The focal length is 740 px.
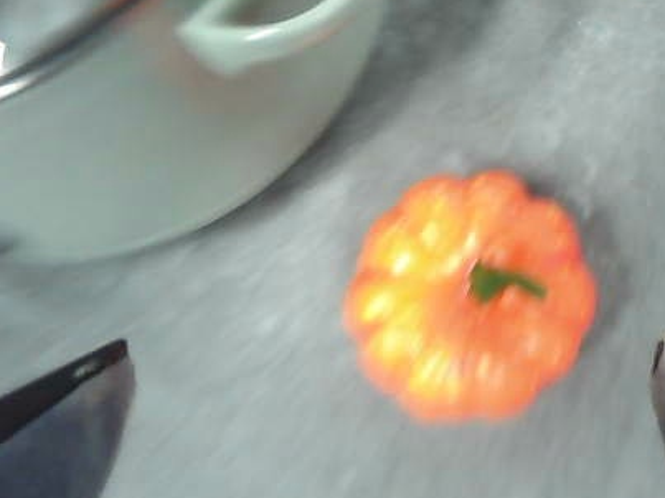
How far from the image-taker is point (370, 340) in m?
0.243

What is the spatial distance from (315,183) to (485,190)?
90mm

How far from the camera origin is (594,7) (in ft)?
0.971

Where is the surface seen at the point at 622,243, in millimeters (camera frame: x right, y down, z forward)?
(109, -2, 271)

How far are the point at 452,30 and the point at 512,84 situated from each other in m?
0.037

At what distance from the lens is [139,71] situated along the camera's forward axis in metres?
0.199

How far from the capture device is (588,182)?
280mm

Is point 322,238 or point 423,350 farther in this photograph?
point 322,238

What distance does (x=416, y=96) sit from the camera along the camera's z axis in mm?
306

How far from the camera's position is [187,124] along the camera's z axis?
22.7 centimetres

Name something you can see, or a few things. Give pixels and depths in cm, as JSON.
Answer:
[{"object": "pumpkin", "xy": [469, 294], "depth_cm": 23.0}]

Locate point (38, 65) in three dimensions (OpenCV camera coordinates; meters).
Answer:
(-0.071, -0.045, 0.187)

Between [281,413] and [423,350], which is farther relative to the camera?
[281,413]

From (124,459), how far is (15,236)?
9.8 cm

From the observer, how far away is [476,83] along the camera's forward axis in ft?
0.988

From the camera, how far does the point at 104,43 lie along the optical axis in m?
0.188

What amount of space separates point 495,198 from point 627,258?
0.068 metres
